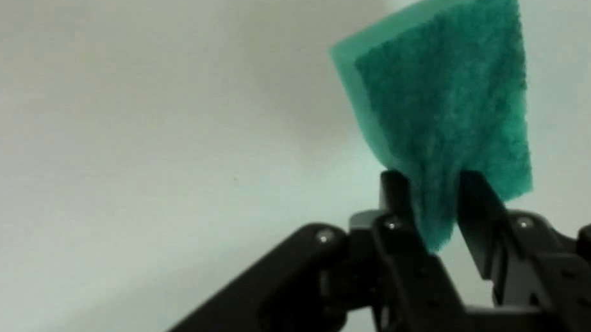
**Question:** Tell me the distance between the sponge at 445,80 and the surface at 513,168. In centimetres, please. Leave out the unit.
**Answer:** 4.7

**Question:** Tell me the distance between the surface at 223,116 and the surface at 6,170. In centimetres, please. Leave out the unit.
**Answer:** 8.8

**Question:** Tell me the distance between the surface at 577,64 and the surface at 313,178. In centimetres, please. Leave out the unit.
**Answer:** 15.5

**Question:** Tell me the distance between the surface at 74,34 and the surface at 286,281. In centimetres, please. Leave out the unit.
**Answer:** 14.2

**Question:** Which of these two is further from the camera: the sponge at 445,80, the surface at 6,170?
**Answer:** surface at 6,170

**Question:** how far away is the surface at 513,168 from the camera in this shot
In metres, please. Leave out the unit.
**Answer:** 0.164

